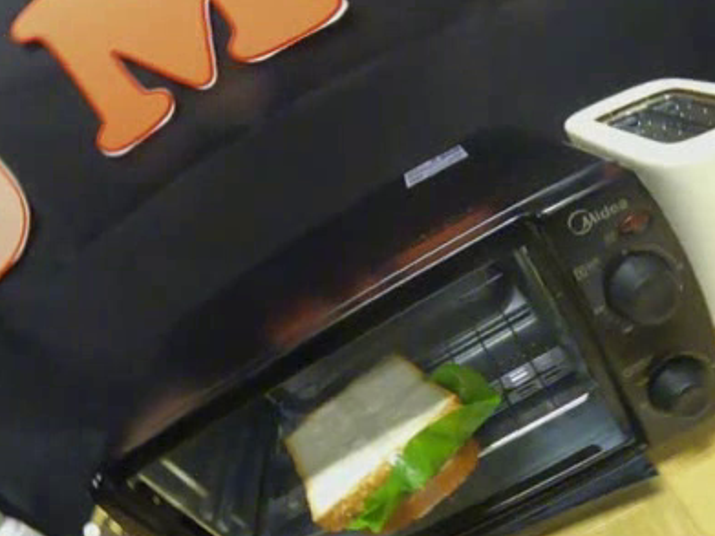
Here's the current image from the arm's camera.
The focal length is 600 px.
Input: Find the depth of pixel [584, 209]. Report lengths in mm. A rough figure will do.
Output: Close to 247 mm.
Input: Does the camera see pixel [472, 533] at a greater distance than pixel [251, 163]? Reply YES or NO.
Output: NO
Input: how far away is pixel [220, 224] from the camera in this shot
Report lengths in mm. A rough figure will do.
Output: It's 732 mm away.
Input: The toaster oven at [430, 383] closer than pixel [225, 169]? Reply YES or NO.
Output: YES
